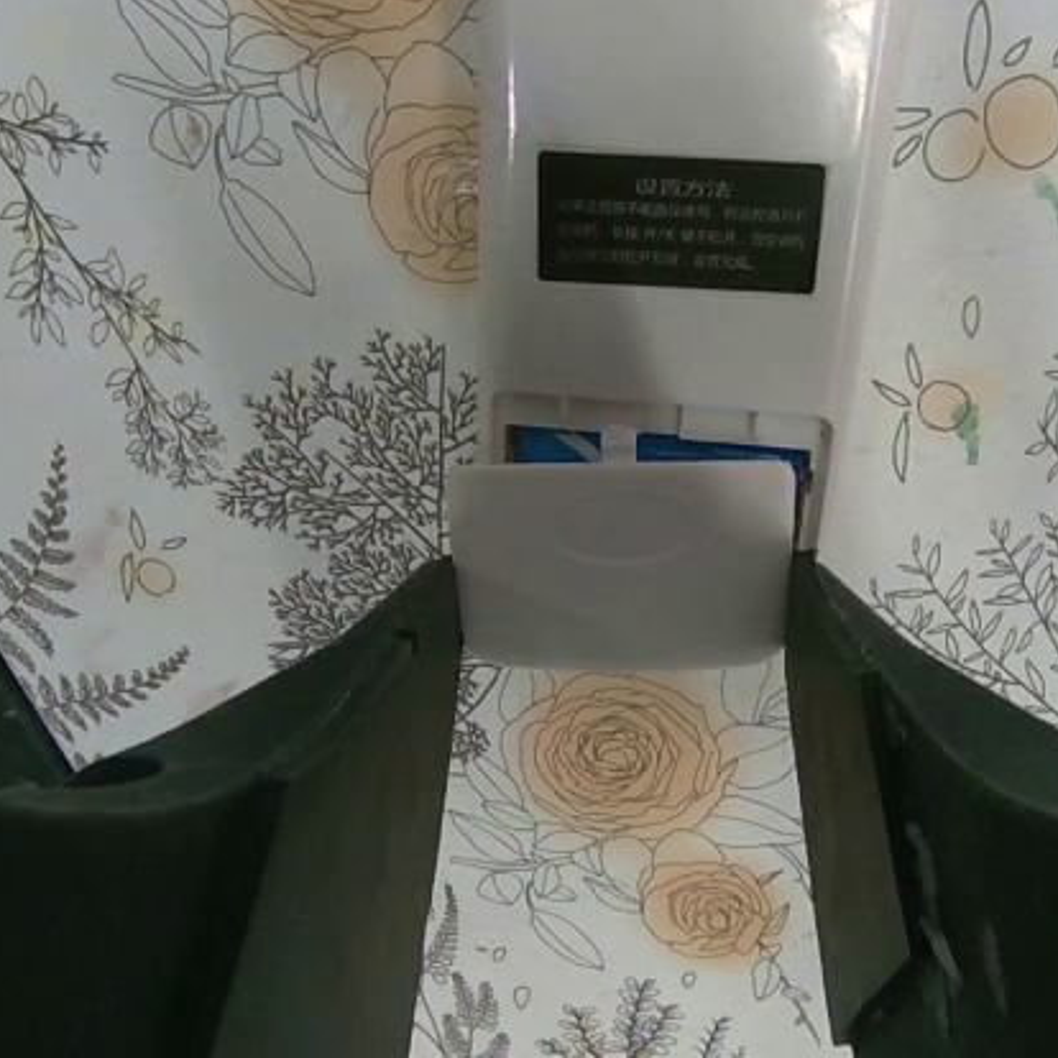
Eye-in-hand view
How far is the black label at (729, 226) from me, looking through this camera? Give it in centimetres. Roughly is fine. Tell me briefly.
The black label at (729, 226) is at a depth of 13 centimetres.
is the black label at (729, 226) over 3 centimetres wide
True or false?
false
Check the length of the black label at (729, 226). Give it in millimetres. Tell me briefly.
The longest visible dimension of the black label at (729, 226) is 36 millimetres.
